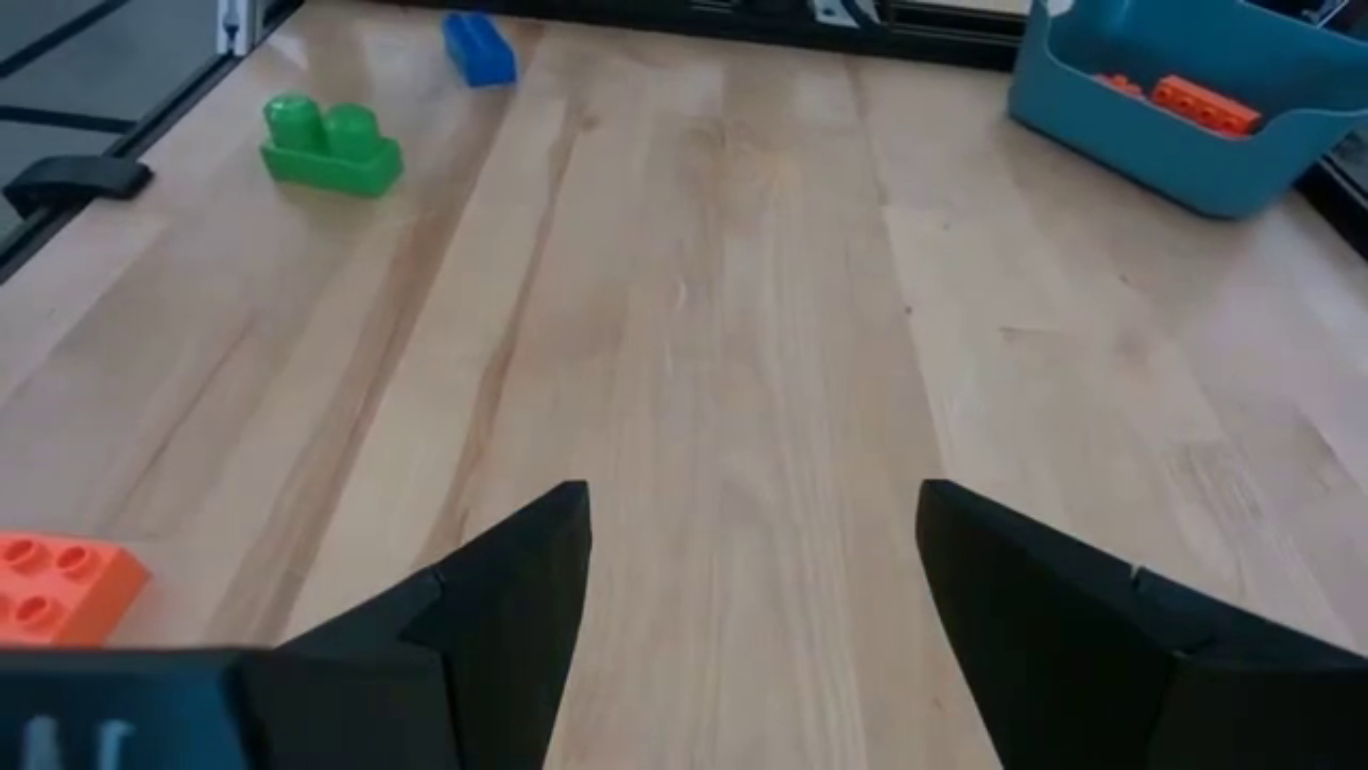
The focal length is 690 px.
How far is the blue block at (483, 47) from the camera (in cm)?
49.0
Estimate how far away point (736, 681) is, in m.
0.221
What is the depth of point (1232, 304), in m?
0.373
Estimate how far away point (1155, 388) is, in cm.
32.6
